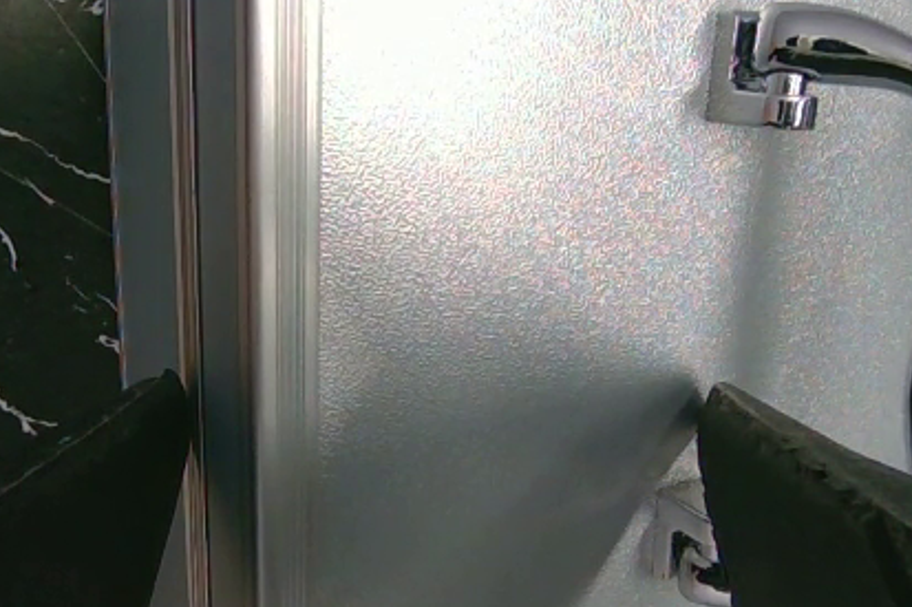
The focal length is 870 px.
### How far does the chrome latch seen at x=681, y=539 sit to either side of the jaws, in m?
That's 0.044 m to the right.

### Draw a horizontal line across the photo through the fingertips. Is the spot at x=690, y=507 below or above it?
The spot at x=690, y=507 appears below the fingertips in the photo.

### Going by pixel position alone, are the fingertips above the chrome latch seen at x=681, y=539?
Yes.

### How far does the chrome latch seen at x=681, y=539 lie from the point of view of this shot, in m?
I'd say 0.154 m.

